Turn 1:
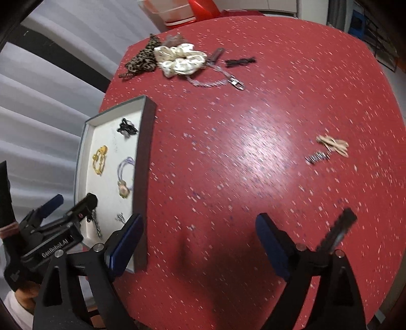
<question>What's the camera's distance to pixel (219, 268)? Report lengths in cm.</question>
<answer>roughly 18.1cm</answer>
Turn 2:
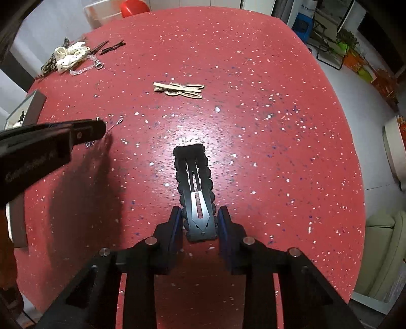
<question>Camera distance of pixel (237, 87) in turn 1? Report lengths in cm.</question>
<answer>roughly 20.6cm</answer>
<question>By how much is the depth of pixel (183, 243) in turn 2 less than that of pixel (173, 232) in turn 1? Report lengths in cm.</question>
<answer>9.0cm</answer>
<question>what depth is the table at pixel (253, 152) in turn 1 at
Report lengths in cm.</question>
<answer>roughly 18.9cm</answer>
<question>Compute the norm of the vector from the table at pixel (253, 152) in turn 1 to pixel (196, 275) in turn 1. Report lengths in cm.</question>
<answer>roughly 18.8cm</answer>
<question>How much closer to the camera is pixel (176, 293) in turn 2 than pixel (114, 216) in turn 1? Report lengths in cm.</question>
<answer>14.3cm</answer>
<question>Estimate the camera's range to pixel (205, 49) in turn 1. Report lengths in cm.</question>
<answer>roughly 24.4cm</answer>
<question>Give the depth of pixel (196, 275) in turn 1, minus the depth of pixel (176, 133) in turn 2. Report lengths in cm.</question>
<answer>4.8cm</answer>
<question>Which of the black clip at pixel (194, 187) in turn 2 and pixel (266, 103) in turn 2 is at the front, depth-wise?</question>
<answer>the black clip at pixel (194, 187) in turn 2</answer>
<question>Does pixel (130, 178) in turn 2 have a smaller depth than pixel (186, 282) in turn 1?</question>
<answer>yes</answer>
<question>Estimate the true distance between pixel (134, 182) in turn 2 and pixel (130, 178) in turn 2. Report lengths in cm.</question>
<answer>roughly 0.6cm</answer>
